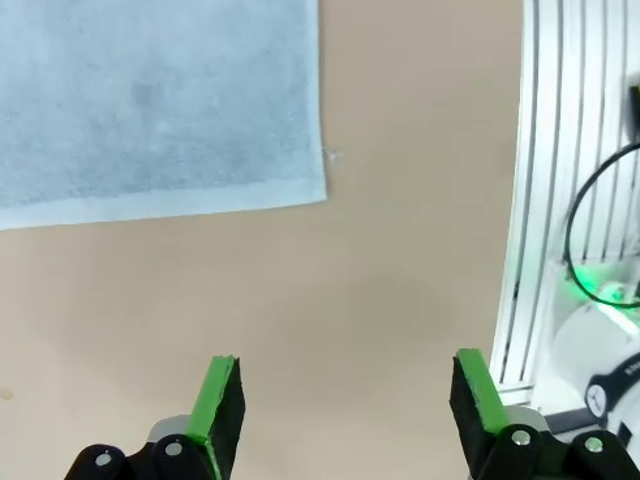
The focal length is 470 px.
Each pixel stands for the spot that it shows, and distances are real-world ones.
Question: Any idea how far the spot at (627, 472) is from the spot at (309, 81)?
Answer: 29.2 cm.

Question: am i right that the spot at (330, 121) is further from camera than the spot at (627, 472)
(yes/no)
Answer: Yes.

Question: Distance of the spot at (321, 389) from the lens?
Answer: 40.7 cm.

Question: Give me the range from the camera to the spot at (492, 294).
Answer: 37.7 cm.

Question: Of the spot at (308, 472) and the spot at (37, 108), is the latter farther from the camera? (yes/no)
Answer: No.

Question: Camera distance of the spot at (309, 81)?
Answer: 31.1 cm.

